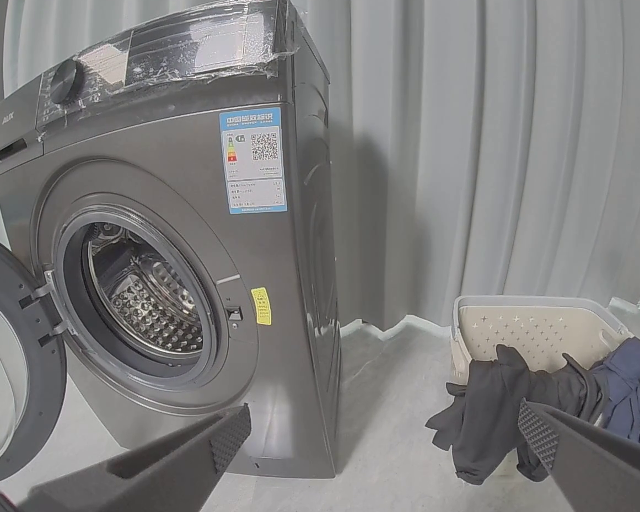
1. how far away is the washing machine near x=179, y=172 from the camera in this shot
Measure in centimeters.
Around 31.9 cm.
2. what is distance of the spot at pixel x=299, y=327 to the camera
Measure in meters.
About 0.378 m from the camera.
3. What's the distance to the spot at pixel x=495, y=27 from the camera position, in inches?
Its depth is about 24.3 in.
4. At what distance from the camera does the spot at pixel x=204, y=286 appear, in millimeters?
It's 386 mm away.
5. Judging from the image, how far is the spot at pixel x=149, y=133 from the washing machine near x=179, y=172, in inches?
Close to 2.4 in.
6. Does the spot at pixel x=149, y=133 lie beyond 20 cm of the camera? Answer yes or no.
yes
